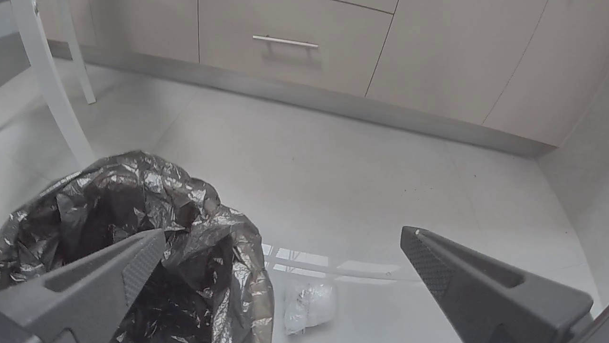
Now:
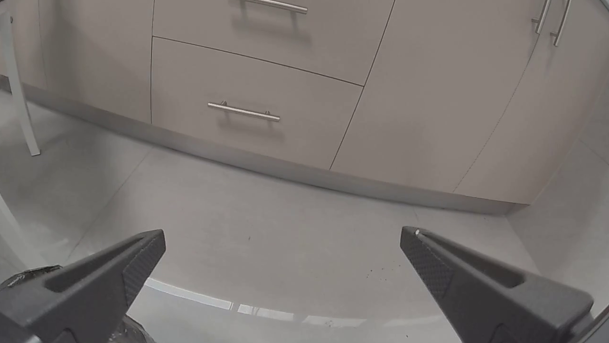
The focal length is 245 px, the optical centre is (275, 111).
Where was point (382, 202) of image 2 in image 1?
[415, 134]
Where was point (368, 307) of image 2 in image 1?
[403, 221]
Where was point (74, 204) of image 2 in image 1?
[132, 137]
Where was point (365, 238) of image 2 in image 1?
[399, 163]
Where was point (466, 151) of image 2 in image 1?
[494, 82]
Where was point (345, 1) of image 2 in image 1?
out of view
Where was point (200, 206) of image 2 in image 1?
[247, 133]
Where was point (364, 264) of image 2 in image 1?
[399, 185]
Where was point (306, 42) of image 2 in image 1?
out of view
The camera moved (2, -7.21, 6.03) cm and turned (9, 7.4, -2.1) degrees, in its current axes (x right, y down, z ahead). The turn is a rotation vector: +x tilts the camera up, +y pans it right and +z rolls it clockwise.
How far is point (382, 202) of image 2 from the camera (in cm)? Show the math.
Match in image 1: (415, 134)
Lens distortion: too large to triangulate
Depth ≈ 67.8 cm
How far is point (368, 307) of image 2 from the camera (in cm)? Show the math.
Match in image 1: (403, 221)
Lens distortion: too large to triangulate
Depth ≈ 38.8 cm
